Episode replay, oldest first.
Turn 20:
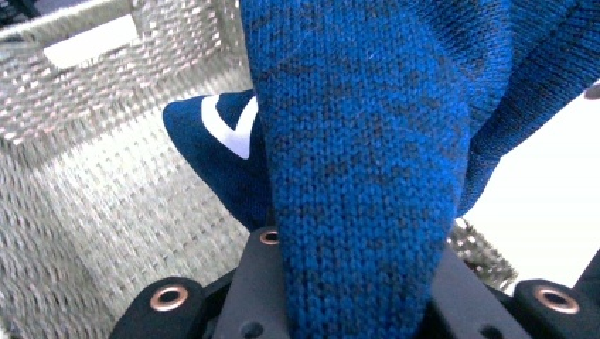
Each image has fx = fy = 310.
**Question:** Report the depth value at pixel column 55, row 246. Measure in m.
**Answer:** 0.265 meters

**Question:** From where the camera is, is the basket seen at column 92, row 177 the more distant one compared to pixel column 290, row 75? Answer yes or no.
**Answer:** yes

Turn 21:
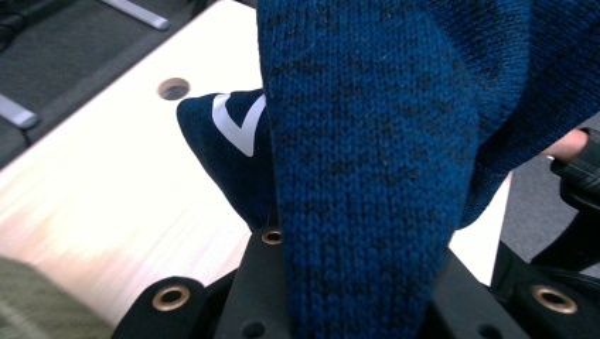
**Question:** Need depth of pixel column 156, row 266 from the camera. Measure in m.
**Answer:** 0.348 meters

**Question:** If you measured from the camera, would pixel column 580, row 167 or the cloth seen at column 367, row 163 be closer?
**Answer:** the cloth seen at column 367, row 163

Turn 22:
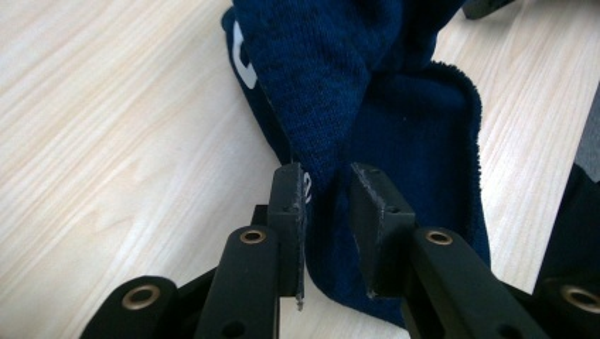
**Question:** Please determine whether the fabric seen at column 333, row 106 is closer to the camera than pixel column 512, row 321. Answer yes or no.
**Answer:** no

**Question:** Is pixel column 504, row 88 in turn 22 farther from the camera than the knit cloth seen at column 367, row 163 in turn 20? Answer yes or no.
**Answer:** yes

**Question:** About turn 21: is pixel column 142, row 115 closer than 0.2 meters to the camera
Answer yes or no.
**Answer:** no

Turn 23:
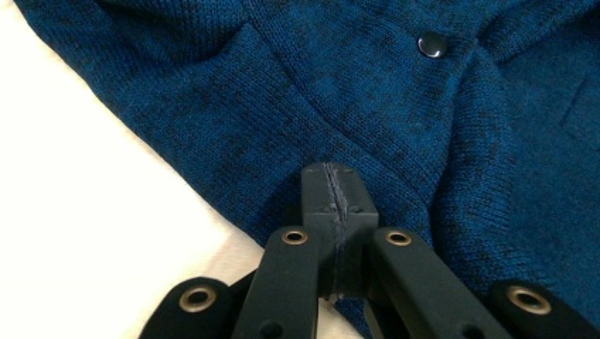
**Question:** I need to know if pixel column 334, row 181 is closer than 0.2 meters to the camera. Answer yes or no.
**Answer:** yes

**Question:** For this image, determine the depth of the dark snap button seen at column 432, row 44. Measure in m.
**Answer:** 0.128 meters

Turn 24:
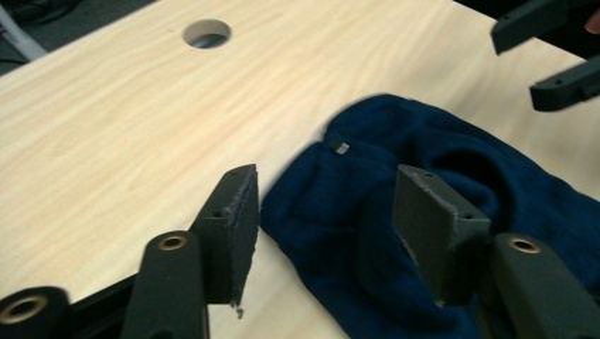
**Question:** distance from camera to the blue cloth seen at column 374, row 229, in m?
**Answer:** 0.167 meters

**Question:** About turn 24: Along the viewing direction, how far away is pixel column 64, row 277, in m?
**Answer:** 0.193 meters

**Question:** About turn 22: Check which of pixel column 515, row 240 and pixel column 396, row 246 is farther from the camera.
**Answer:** pixel column 515, row 240

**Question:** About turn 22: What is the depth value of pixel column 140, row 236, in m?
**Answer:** 0.188 meters

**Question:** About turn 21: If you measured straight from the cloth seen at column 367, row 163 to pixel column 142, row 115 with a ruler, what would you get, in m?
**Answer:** 0.472 meters

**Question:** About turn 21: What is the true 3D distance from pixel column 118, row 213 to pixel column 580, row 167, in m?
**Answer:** 0.612 meters

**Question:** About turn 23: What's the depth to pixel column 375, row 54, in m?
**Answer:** 0.124 meters

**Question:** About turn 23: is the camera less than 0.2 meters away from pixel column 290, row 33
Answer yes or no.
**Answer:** yes

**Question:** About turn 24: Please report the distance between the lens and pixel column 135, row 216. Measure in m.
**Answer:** 0.215 meters

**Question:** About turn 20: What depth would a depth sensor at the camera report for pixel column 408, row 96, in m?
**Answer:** 0.065 meters

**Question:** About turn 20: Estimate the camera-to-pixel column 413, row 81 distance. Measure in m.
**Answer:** 0.066 meters

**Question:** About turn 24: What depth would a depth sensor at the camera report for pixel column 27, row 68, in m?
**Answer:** 0.284 meters

